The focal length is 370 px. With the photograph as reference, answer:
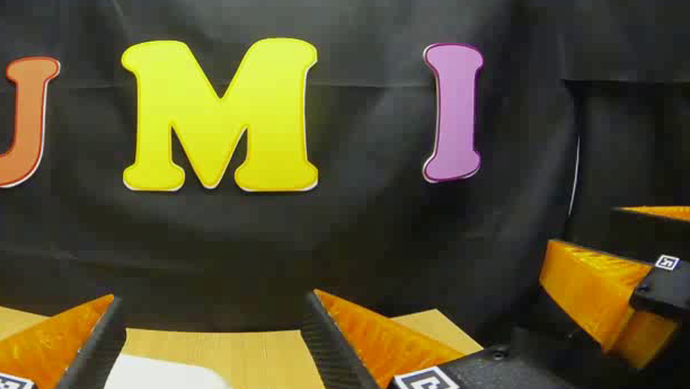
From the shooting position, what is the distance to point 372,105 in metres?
0.63

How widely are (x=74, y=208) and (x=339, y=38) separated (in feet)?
1.91

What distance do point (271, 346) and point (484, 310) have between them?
544 mm

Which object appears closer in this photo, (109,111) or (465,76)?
(109,111)

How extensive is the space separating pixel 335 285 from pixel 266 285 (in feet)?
0.44

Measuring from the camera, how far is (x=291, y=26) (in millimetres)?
553

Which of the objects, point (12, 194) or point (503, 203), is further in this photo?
point (503, 203)

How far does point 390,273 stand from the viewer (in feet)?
2.36

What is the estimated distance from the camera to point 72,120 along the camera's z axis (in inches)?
17.66

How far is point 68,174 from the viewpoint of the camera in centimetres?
46.2

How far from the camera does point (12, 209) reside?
0.43 m

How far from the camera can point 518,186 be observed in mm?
781

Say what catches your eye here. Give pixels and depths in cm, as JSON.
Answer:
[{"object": "wooden table", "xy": [279, 374], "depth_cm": 52.9}]

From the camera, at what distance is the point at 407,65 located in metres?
0.64

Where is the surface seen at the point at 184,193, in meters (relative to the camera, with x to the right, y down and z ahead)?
(-0.260, 0.002, 0.541)

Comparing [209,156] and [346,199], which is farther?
[346,199]

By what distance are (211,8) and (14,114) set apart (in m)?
0.42

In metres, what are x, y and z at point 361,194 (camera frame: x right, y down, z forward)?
(0.030, 0.001, 0.650)
